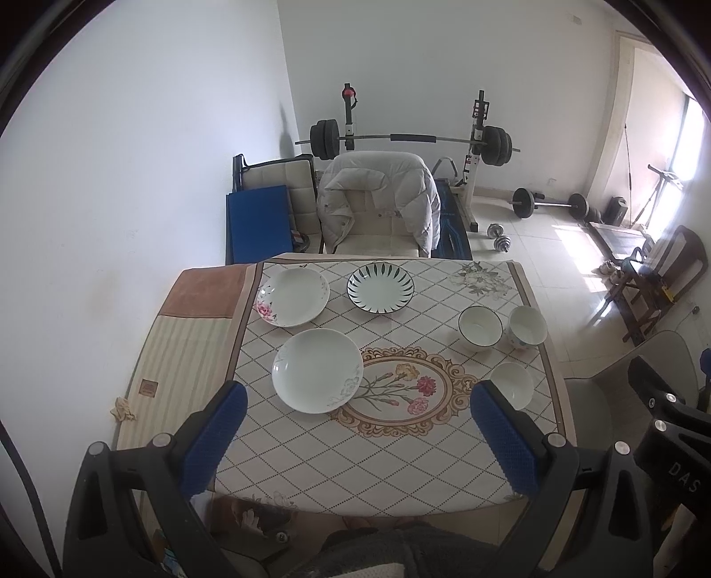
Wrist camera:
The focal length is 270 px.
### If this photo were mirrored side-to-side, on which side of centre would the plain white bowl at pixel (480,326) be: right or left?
left

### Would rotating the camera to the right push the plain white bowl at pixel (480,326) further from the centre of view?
no

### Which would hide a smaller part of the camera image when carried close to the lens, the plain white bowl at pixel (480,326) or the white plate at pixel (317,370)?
the plain white bowl

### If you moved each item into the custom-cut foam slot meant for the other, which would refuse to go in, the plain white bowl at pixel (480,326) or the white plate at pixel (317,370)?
the white plate

